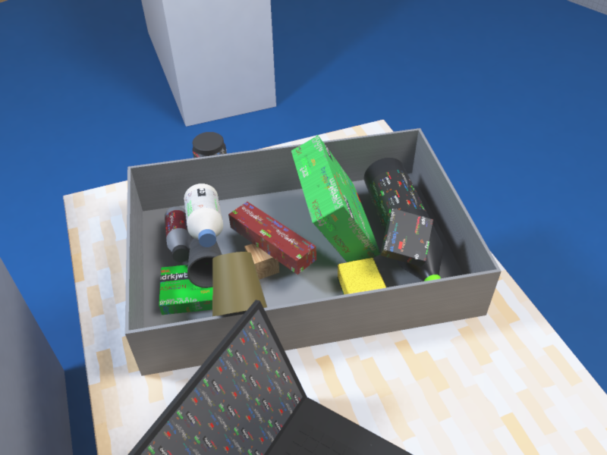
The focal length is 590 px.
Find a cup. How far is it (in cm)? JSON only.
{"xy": [235, 283], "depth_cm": 91.1}
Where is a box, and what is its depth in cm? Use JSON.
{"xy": [334, 202], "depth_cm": 101.9}
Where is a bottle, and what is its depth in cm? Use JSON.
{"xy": [177, 233], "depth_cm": 110.1}
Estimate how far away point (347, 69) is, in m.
2.83
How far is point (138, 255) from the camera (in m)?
1.10
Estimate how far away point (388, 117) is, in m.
2.55
